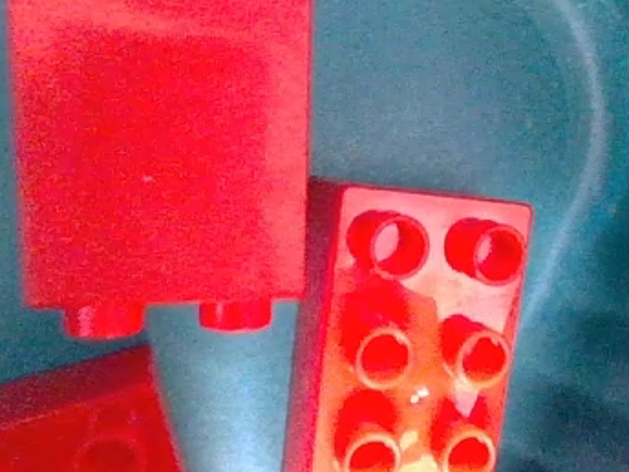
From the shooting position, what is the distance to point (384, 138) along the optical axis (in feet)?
0.398

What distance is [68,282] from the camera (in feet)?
0.274

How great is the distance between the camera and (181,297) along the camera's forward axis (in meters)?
0.086

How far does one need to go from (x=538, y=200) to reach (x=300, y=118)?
6.1 cm

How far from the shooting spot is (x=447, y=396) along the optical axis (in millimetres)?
109

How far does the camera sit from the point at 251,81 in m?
0.085

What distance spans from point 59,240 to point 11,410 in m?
0.032

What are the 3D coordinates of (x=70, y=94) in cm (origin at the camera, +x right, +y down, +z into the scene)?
(-2.6, -1.5, 8.1)

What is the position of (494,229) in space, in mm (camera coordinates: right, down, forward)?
(27, -1, 103)

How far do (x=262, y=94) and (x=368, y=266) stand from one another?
30 mm

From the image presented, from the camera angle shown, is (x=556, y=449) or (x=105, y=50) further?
(x=556, y=449)

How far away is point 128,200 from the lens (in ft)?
0.274

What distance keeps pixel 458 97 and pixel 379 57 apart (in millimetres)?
16

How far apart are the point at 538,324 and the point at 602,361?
1.6 centimetres

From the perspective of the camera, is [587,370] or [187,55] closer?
[187,55]

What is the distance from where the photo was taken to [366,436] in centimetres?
10.3

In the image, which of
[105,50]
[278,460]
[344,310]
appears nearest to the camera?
[105,50]

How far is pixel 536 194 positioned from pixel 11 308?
9.0cm

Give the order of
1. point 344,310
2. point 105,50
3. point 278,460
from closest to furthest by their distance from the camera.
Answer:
point 105,50 → point 344,310 → point 278,460

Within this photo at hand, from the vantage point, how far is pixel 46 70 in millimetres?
81

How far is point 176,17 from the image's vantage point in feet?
0.269

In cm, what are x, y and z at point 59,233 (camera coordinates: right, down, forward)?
(-2.8, 0.0, 8.3)

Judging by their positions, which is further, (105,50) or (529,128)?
(529,128)
